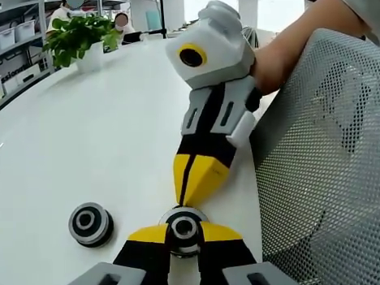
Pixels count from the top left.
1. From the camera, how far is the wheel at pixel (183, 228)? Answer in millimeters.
119
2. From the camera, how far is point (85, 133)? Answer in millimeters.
253
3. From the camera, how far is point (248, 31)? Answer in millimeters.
813
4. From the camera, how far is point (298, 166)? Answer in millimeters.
167
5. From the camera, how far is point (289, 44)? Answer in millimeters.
179
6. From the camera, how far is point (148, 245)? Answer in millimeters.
77
